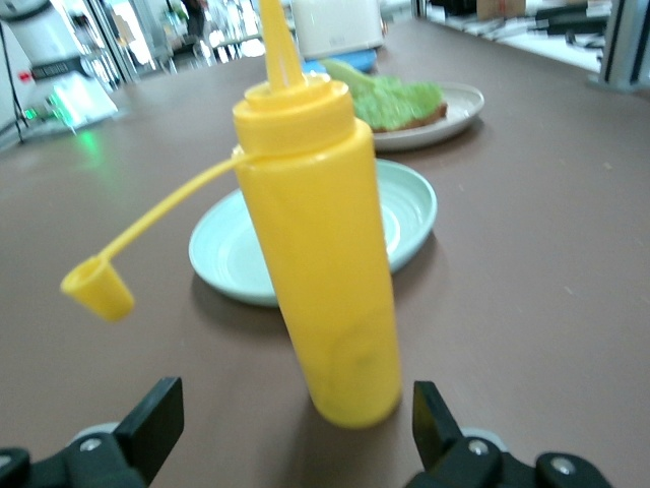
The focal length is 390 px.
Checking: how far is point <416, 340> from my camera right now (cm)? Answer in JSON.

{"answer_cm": 22.4}

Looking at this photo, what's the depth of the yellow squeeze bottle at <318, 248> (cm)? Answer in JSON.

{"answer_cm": 12.5}

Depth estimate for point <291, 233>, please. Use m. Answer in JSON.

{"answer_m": 0.123}

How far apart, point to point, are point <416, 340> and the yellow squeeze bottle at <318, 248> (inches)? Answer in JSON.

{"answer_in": 4.9}

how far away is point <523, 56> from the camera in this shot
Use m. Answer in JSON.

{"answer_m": 0.696}

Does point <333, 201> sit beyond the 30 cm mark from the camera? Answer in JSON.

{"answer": false}

